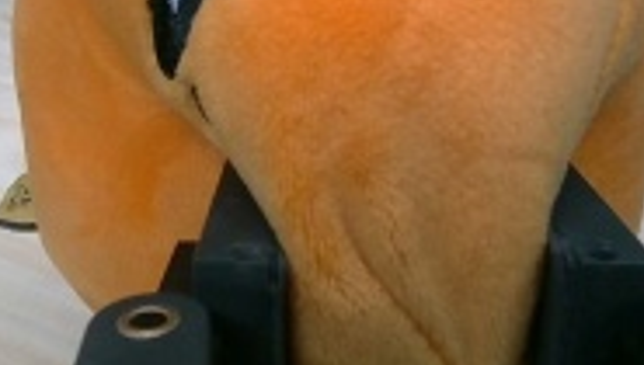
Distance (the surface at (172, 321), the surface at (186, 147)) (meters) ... 0.027
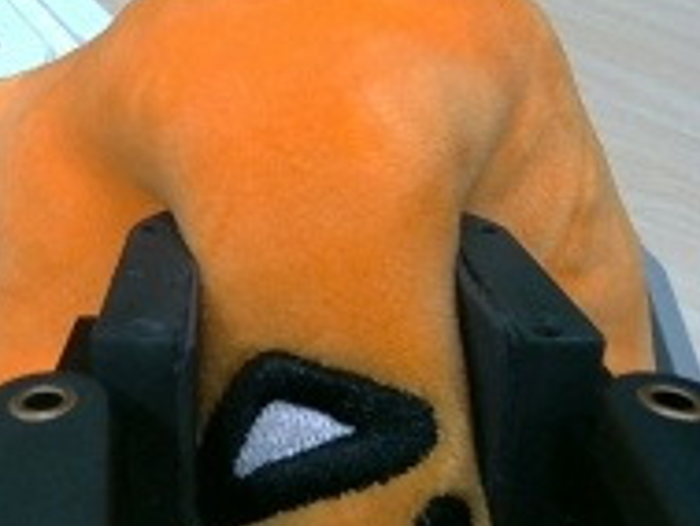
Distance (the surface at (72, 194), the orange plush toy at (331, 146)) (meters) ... 0.040
